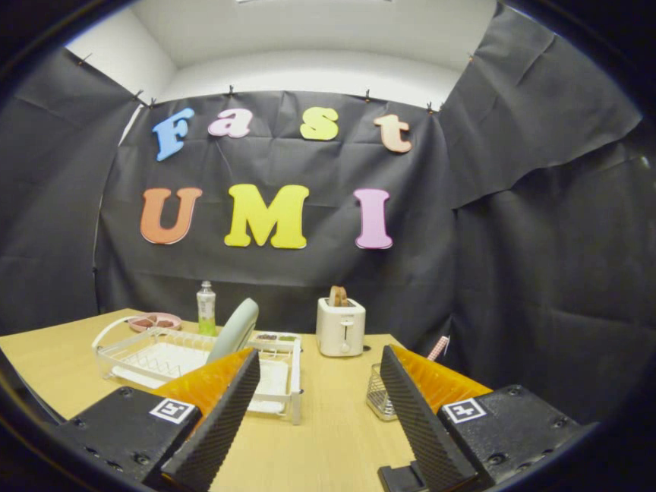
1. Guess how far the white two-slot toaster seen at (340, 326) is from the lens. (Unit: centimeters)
approx. 63.8 centimeters
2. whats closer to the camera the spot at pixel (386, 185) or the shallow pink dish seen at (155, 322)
the shallow pink dish seen at (155, 322)
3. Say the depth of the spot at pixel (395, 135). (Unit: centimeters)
approx. 113.6 centimeters
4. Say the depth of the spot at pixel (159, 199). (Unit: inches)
approx. 36.1 inches
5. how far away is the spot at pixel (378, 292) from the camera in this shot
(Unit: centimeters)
approx. 101.5 centimeters
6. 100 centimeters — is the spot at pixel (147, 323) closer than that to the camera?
yes
